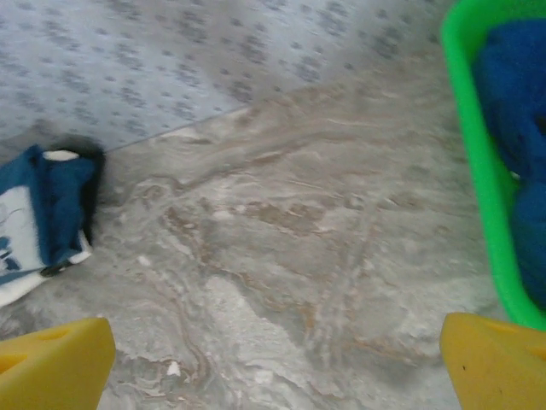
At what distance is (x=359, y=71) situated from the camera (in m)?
0.496

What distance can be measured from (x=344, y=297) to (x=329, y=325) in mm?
35

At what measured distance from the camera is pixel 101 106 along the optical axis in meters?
0.580

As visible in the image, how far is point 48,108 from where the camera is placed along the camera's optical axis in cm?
58.5

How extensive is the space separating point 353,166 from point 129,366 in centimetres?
41.9

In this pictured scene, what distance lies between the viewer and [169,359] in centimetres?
44.6

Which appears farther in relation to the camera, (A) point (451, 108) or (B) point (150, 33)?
(B) point (150, 33)

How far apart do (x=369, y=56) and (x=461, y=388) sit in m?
0.475

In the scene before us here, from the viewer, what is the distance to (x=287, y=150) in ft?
1.632

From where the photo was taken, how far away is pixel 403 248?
37.3 cm

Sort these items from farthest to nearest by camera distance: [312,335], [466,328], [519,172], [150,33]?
[150,33] > [312,335] > [519,172] > [466,328]

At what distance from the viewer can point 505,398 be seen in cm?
7.0

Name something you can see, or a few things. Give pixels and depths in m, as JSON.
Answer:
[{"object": "blue tee", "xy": [512, 94], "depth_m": 0.308}, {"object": "green basket", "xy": [469, 145], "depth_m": 0.287}]

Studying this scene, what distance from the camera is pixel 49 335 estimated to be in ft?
0.262

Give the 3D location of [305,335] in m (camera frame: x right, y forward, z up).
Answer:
(0.036, 0.382, -0.149)

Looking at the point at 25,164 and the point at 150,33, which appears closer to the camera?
the point at 150,33

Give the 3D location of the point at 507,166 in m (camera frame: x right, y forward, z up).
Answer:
(0.237, 0.336, 0.039)

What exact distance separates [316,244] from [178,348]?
23.3 centimetres
